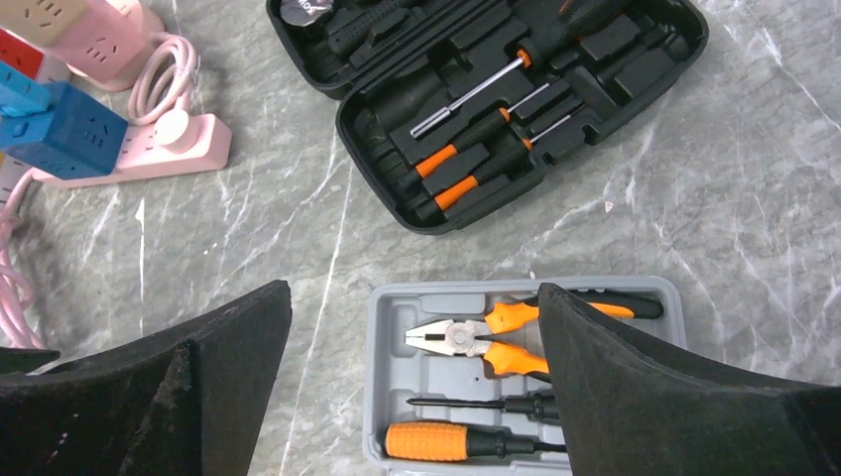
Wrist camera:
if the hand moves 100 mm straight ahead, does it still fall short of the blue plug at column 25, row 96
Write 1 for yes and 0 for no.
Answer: 1
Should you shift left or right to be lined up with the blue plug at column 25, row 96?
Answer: Left.
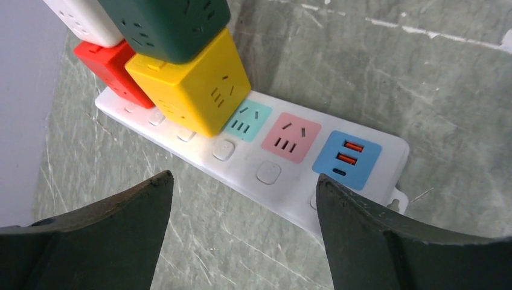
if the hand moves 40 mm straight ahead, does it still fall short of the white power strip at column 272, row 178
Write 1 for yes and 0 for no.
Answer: 0
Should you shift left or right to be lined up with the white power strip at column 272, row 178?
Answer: Right.
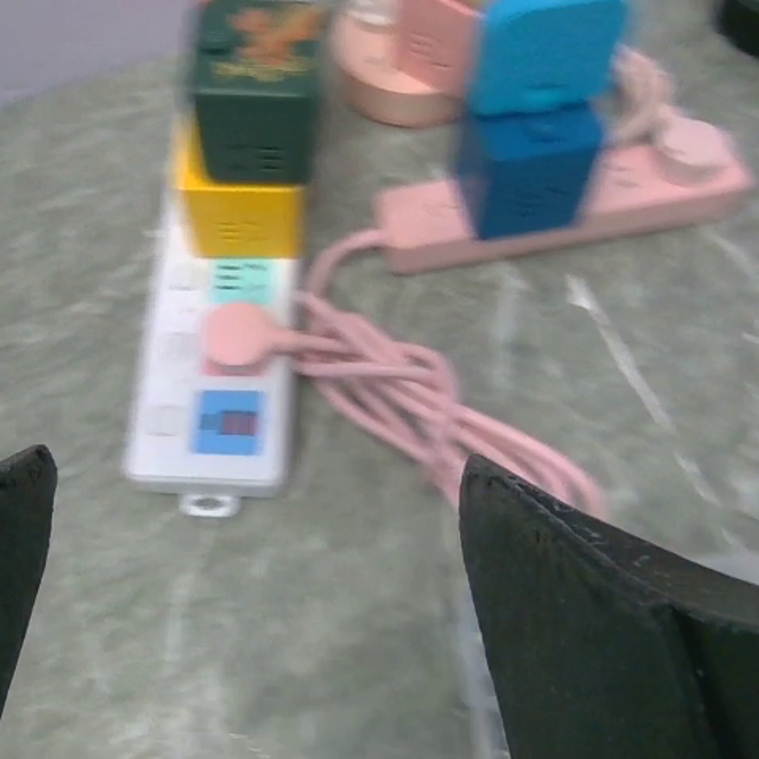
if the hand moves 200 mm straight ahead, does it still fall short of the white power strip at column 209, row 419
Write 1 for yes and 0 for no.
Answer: 0
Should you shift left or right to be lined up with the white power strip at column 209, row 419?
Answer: Left.
